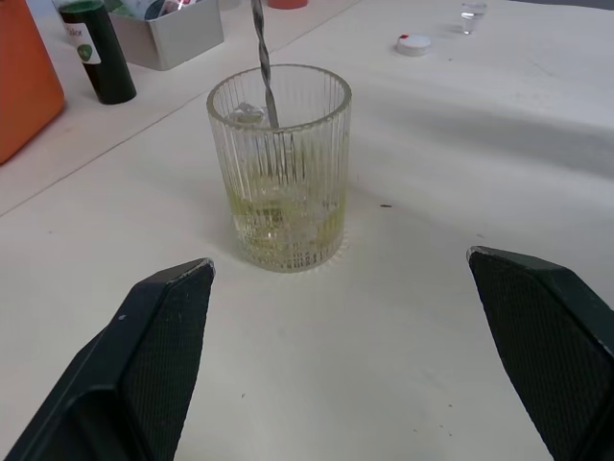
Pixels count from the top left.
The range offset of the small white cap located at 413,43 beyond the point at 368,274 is 20.6 cm.
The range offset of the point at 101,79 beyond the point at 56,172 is 4.8 cm.
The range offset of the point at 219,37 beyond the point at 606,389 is 41.7 cm.
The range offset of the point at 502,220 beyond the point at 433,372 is 6.9 cm.
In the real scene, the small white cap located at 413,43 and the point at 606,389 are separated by 44.8 cm, point to point.
